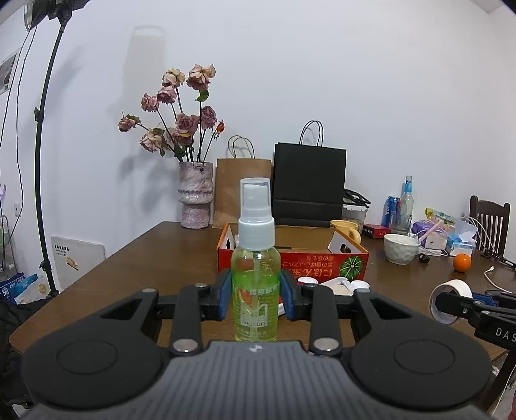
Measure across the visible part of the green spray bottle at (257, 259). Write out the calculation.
Physical size ≈ 3.0 cm
Edges: (231, 259), (280, 259)
Apparent size = 280 − 231 = 49 px
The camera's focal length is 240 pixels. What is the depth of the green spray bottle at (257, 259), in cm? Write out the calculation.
Depth = focal length × physical size / apparent size = 240 × 3.0 / 49 = 14.7 cm
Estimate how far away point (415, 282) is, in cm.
49.2
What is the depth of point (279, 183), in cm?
83.3
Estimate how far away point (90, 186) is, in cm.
94.4
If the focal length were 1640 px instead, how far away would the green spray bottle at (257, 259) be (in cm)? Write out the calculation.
Depth = focal length × physical size / apparent size = 1640 × 3.0 / 49 = 100.4 cm
